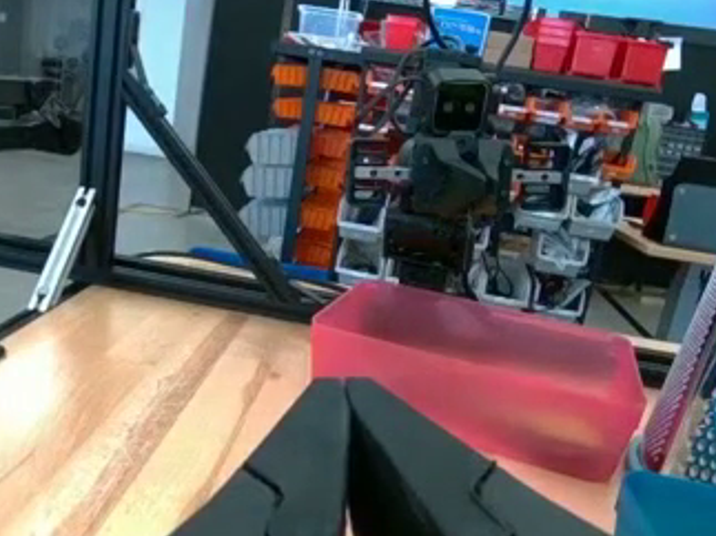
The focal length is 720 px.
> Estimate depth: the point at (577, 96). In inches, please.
89.4in
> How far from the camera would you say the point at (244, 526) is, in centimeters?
6.0cm
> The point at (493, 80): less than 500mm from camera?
no
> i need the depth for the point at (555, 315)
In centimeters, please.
237.4cm
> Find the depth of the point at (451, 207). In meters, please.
0.565m
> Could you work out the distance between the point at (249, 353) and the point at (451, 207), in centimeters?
23.8cm
